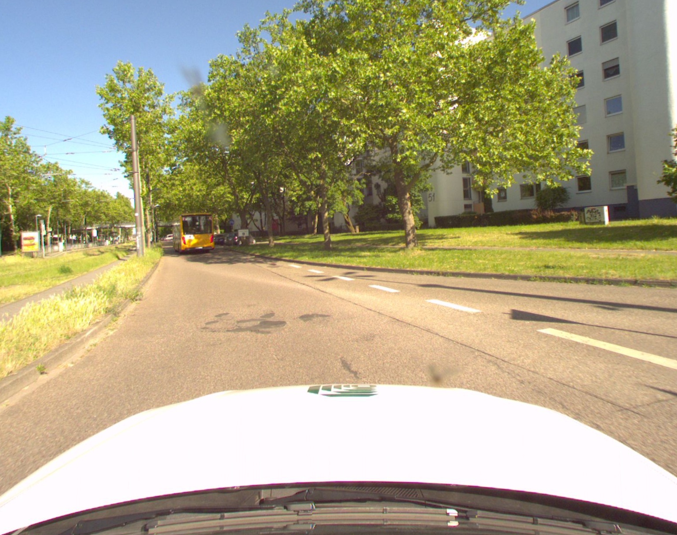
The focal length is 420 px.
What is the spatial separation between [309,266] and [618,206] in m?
26.7

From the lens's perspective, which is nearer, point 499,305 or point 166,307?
point 499,305

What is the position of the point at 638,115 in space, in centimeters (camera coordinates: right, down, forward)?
(1886, -941, 2577)

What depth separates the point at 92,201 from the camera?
6313cm

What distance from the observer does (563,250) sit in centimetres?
1607

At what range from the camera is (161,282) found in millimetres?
14111

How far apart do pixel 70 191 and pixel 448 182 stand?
4630cm

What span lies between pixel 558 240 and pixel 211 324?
58.8ft

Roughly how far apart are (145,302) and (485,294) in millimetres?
7689

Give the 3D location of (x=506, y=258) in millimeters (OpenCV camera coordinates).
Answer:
(5893, -354, 14925)

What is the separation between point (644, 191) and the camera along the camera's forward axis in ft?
85.9

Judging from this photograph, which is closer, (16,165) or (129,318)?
(129,318)

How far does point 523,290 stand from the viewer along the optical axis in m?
9.16

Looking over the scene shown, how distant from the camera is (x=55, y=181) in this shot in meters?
53.0

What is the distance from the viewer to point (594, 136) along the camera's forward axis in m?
32.2

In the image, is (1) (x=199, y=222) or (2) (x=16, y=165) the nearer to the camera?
(1) (x=199, y=222)

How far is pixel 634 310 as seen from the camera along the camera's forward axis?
22.3 ft

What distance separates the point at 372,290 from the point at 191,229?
2655 cm

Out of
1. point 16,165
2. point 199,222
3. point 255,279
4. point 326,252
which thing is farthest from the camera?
point 16,165

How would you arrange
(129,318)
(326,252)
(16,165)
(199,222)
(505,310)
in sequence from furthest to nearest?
1. (16,165)
2. (199,222)
3. (326,252)
4. (129,318)
5. (505,310)

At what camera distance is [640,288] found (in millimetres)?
8870

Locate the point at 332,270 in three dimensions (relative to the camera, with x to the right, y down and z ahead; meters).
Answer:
(-0.23, 0.06, 15.73)

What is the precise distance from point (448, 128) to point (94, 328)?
43.3 ft
